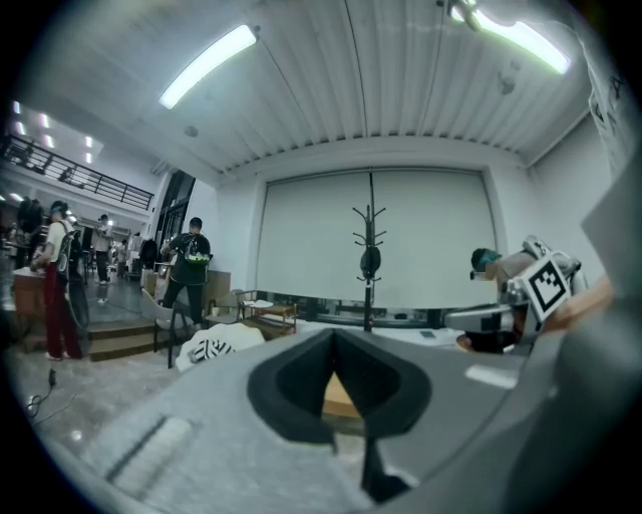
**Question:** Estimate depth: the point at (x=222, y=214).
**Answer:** 240.4 centimetres

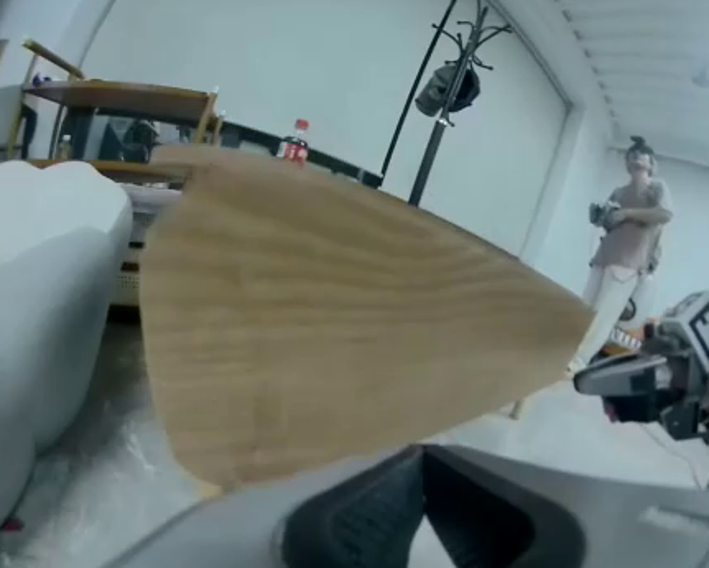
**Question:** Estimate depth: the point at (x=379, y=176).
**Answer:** 145.7 centimetres

